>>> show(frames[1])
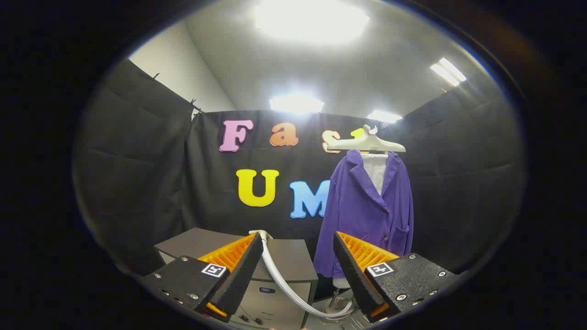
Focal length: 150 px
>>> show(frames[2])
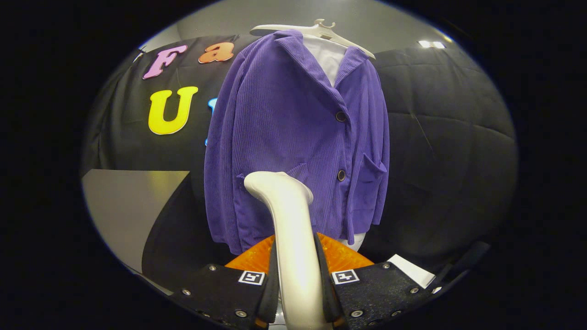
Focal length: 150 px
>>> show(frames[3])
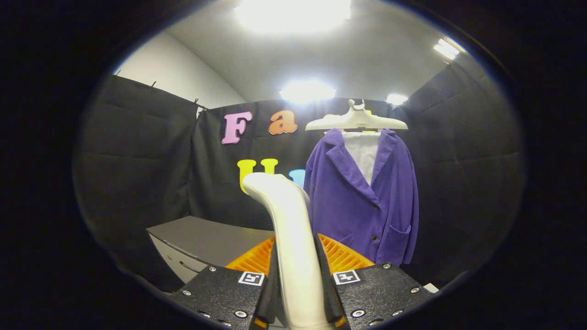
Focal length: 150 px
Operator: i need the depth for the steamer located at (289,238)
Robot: 107 millimeters
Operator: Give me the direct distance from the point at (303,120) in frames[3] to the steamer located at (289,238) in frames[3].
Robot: 1092 millimeters
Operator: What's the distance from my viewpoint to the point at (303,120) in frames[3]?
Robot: 1079 millimeters
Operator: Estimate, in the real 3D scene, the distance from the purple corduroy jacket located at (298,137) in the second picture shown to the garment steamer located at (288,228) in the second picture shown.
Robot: 185 millimeters
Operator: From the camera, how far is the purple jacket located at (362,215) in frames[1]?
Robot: 501 millimeters
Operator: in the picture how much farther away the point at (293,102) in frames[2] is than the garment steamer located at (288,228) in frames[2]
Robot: 121 millimeters
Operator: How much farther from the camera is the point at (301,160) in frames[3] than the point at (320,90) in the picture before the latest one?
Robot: 809 millimeters
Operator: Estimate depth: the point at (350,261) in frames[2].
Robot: 82 millimeters
